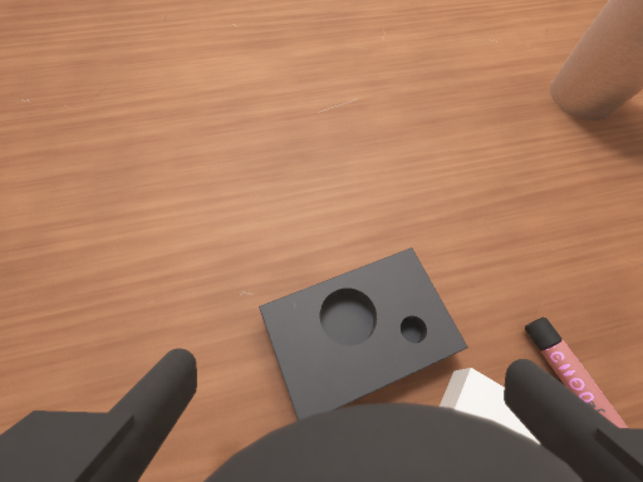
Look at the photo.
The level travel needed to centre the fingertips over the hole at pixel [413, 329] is 4.1cm.
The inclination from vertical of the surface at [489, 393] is 90°.
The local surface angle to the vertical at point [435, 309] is 90°.
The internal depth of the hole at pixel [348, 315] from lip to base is 1.0cm.
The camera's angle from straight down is 25°.
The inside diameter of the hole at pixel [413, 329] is 1.2cm.
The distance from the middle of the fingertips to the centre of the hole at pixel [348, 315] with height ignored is 2.9cm.
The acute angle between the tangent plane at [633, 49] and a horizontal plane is 89°.
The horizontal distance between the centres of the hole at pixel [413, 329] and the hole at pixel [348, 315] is 3.0cm.
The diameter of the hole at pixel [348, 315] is 2.6cm.
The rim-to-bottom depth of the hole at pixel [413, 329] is 1.0cm.
